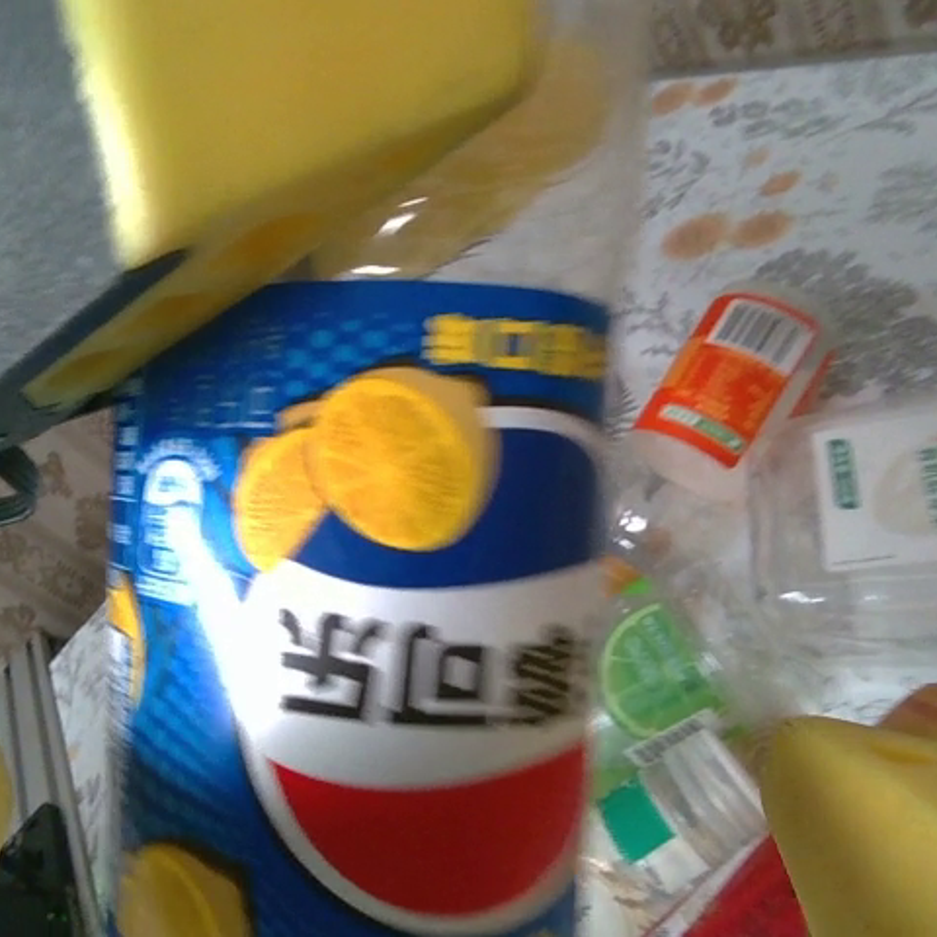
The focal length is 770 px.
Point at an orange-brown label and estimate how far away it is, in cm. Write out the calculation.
Pixel: (719, 391)
Opposite edges: (688, 441), (776, 300)
Size in pixels = sqrt((776 - 688)^2 + (441 - 300)^2) = 166 px
Physical size ≈ 7.3 cm
Distance from the camera = focal length * physical size / size in pixels = 770 * 7.3 / 166 = 33.9 cm
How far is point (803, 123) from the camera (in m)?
0.473
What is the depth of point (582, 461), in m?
0.078
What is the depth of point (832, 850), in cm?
8.1
